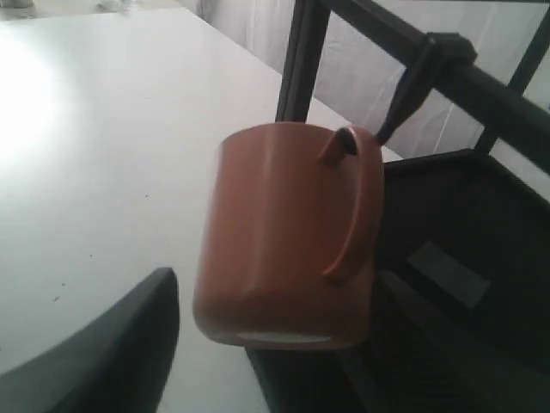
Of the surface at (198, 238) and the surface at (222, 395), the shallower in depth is the surface at (222, 395).
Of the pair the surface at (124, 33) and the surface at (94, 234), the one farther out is the surface at (124, 33).
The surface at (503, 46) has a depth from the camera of 0.625 m.
